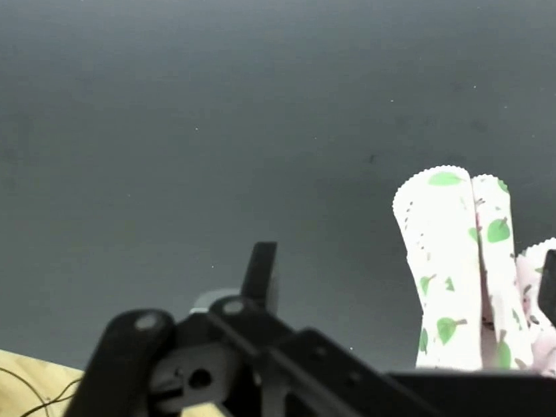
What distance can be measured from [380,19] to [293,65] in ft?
0.267

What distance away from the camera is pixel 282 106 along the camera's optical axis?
1.429 ft

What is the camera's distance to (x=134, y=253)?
0.553 m

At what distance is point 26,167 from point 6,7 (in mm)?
160

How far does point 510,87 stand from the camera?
37.0 centimetres

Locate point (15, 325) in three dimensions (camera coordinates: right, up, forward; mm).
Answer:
(-333, -150, 658)

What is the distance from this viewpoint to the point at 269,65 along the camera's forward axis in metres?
0.425

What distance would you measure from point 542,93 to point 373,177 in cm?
15.2

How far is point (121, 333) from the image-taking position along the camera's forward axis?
0.351 ft

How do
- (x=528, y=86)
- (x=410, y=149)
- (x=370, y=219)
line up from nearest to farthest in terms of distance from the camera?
1. (x=528, y=86)
2. (x=410, y=149)
3. (x=370, y=219)

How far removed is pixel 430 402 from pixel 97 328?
593 millimetres

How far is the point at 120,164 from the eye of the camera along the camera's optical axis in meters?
0.513

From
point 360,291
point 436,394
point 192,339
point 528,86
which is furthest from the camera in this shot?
point 360,291

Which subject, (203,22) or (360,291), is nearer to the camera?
(203,22)

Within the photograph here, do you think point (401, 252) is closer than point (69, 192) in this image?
Yes

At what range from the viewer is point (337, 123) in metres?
0.426

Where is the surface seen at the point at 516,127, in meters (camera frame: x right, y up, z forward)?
(0.192, 0.066, 0.380)

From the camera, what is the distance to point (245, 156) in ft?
1.529

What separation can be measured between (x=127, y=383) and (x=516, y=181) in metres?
0.383

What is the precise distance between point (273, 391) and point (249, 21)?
37.5 cm

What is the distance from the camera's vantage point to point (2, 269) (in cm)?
62.3

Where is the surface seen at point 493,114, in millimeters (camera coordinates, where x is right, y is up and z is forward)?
(174, 76, 382)

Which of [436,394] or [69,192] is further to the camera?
[69,192]
